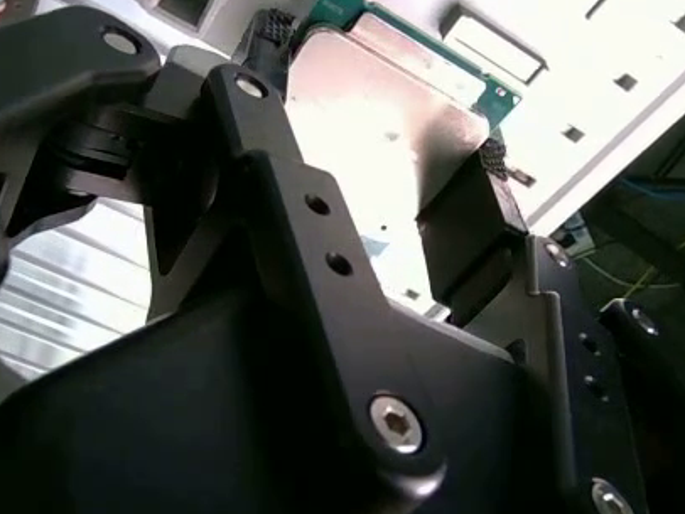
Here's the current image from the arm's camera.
Q: Tell which is farther away: the cpu at (373, 122) or the point at (49, 334).
A: The point at (49, 334)
Q: In this picture, how far from the camera is the point at (9, 194)? A rough figure will do. Spell it out.
A: Nine centimetres
Q: camera to the point at (594, 459) longer than camera to the point at (399, 198)?
A: No
Q: Which is the more faraway one, the point at (269, 103) or the point at (405, 471)?
A: The point at (269, 103)
Q: What's the depth to the point at (252, 499)? A rough figure will do. Spell it out.
A: Six centimetres
